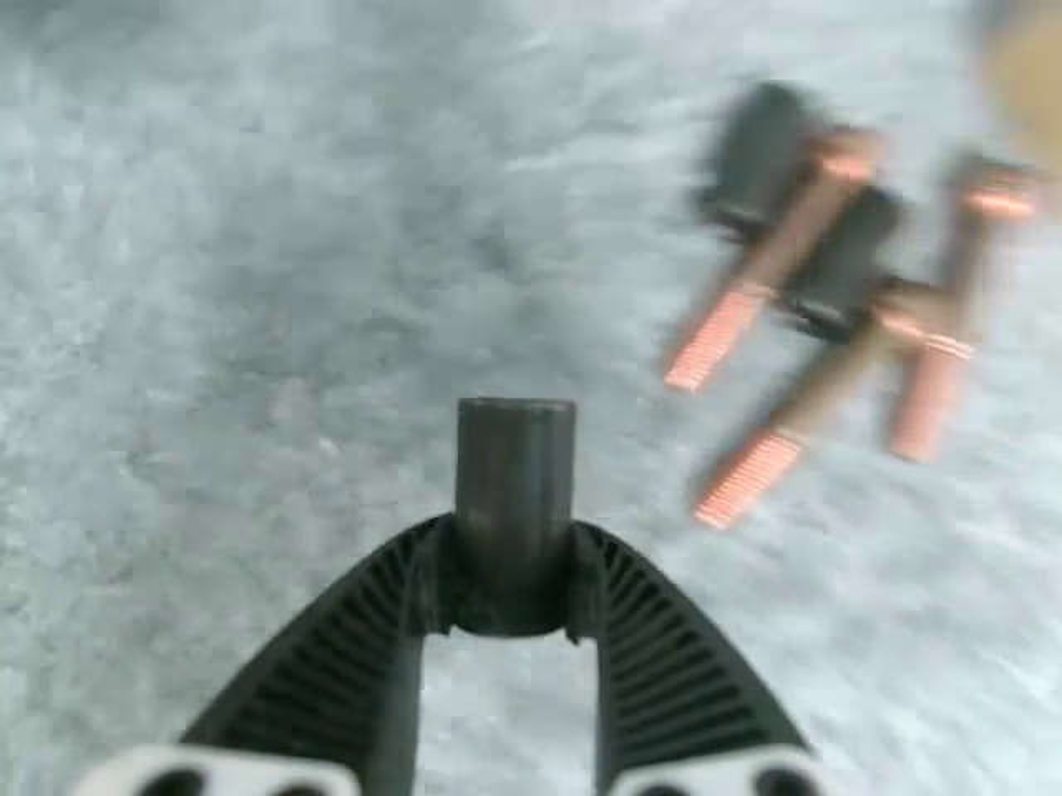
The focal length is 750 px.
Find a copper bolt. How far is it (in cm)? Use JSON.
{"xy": [847, 158], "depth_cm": 17.0}
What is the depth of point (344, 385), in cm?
17.0
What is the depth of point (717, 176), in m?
0.17
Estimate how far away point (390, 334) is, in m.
0.17
